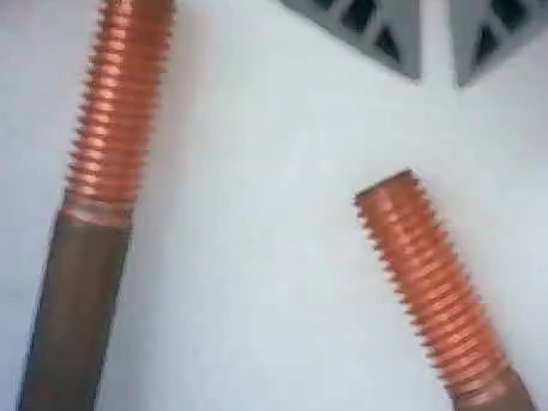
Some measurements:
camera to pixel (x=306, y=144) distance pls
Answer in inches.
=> Roughly 6.2 in
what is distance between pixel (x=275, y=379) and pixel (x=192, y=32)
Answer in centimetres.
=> Roughly 10.0 cm
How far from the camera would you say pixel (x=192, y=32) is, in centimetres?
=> Roughly 15.5 cm
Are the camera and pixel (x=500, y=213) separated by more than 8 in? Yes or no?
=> No
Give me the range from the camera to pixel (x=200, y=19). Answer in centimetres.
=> Roughly 15.5 cm
